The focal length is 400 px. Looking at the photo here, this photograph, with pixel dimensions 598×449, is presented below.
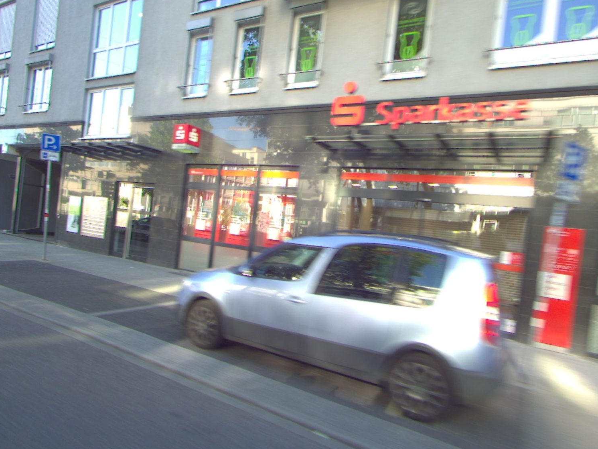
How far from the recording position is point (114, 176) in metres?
12.9

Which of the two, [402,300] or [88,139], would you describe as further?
[88,139]

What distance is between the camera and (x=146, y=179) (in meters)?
12.1

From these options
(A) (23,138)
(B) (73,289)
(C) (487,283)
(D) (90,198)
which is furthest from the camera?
(A) (23,138)

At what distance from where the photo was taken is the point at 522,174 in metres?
7.52

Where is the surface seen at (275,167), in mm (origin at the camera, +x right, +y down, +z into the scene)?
(-583, -1346, 9838)

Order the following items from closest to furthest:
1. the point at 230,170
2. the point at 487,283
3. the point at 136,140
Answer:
the point at 487,283 < the point at 230,170 < the point at 136,140

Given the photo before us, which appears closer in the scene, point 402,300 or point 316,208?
point 402,300

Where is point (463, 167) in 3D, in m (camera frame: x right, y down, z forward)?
(3.14, -1.04, 7.61)

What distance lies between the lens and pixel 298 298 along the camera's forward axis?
13.7 feet

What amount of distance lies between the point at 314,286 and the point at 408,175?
5.63 m

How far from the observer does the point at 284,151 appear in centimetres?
970

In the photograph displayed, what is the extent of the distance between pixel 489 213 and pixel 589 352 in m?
7.27

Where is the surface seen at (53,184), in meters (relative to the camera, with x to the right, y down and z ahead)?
(-11.29, -1.73, 18.35)

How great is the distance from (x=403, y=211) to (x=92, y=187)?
10.9m

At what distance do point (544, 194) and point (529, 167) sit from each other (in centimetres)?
53

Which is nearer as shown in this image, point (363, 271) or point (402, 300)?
point (402, 300)

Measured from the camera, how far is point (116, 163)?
12.9 m

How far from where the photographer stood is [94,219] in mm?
13266

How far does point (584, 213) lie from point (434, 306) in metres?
4.72

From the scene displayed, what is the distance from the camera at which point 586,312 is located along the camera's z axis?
643cm

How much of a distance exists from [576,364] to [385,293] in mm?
4280

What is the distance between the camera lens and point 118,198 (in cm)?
1293
